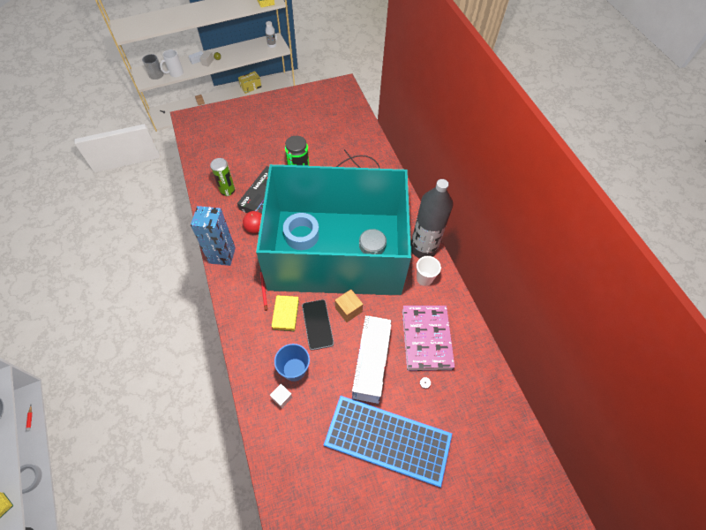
For this image, determine the depth of the box at (214, 235).
(a) 8.4 feet
(b) 4.1 feet
(b) 4.1 feet
I want to know how far the box at (214, 235) is from the block at (281, 396).
(a) 0.7 feet
(b) 1.5 feet
(b) 1.5 feet
Which is the more distant of point (152, 34) and the jar at (296, 151)?
(a) point (152, 34)
(b) the jar at (296, 151)
(a) point (152, 34)
Point (397, 240): how much farther than point (369, 268)?
(a) 4.6 feet
(b) 2.5 feet
(c) 1.4 feet
(d) 0.8 feet
(d) 0.8 feet
